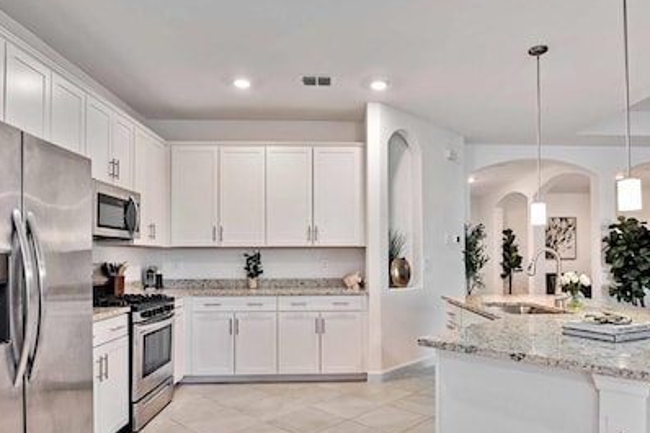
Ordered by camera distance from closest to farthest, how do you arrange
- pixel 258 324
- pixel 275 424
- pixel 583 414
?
pixel 583 414
pixel 275 424
pixel 258 324

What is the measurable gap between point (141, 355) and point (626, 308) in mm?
3480

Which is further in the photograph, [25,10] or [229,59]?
[229,59]

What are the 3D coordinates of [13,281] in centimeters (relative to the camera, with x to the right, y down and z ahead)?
(-124, 27, 187)

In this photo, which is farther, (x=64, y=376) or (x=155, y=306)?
(x=155, y=306)

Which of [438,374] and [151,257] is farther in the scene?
[151,257]

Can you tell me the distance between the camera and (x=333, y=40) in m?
3.22

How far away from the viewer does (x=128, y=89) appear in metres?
4.30

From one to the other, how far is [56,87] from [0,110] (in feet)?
1.85

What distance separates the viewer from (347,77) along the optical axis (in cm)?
389

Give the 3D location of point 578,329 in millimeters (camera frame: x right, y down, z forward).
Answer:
(1080, 480, 1800)

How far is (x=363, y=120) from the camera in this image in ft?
16.7

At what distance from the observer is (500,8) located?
108 inches

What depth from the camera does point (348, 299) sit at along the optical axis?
4428 millimetres

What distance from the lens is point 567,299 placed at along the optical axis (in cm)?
310

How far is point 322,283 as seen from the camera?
16.5 feet

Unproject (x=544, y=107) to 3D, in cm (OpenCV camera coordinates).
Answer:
(224, -110, 451)

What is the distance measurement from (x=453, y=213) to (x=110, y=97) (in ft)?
12.7

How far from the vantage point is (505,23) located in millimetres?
2906

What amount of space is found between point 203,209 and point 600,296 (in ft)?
17.3

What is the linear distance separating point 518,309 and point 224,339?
2720 mm

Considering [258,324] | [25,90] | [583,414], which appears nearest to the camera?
[583,414]

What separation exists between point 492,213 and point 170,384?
28.5 ft
